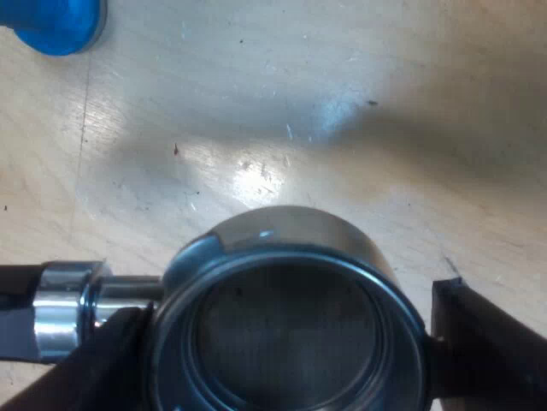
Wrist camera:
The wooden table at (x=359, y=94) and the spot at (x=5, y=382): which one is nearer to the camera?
The wooden table at (x=359, y=94)

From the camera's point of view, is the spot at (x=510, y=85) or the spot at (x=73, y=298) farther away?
The spot at (x=510, y=85)

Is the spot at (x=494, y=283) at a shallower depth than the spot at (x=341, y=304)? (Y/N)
N

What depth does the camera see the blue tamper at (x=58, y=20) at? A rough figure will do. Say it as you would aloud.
Twenty-five centimetres

